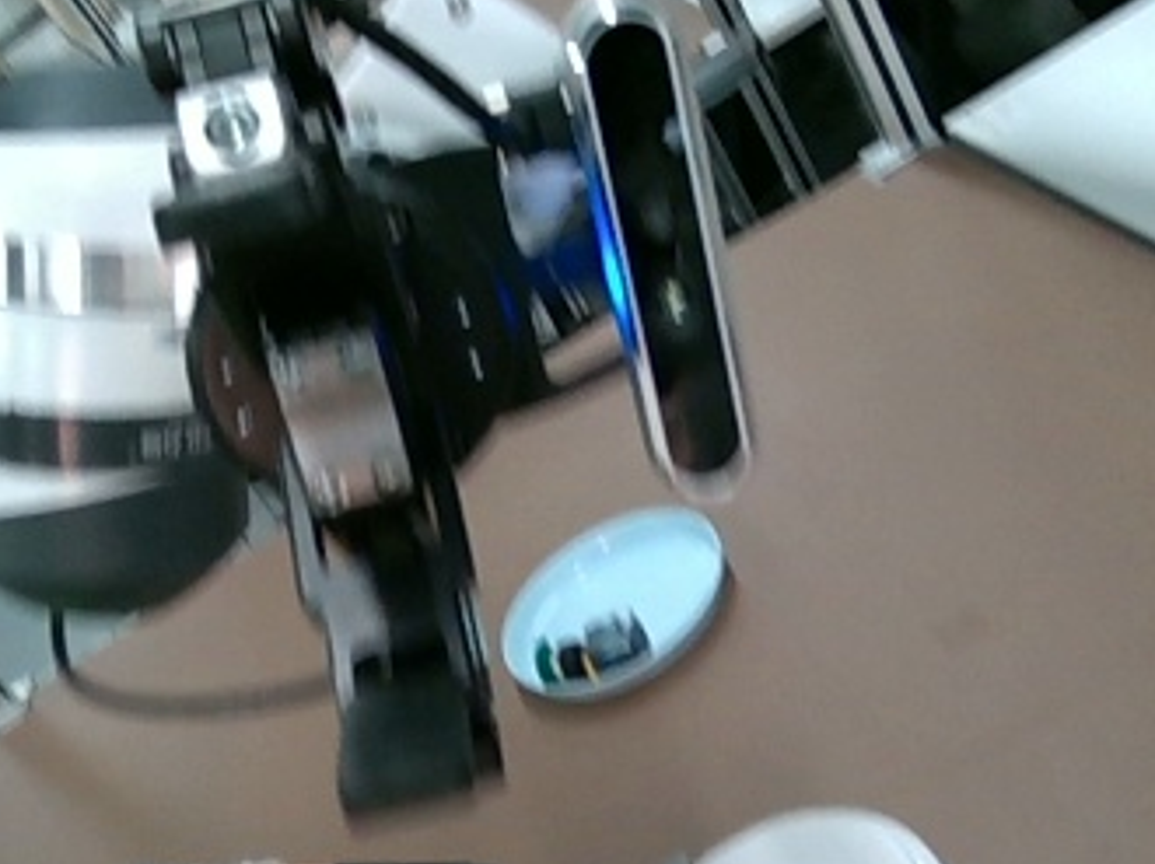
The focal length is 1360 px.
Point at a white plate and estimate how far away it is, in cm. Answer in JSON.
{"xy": [649, 564], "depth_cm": 102.8}
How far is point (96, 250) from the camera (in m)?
0.333
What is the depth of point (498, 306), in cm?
31.4
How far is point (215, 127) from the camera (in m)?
0.281
